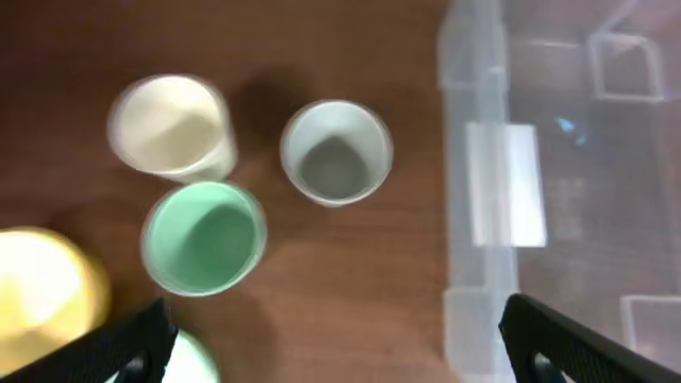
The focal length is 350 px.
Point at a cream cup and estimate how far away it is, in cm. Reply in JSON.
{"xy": [173, 126], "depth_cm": 30.3}
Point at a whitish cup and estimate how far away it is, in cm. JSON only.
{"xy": [335, 151], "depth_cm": 33.4}
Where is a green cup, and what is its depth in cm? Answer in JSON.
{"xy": [204, 236], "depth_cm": 30.9}
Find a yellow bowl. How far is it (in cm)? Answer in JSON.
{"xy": [44, 293], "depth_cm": 29.8}
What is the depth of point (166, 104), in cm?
27.9
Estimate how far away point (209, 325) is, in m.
0.302
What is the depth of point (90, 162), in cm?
32.6
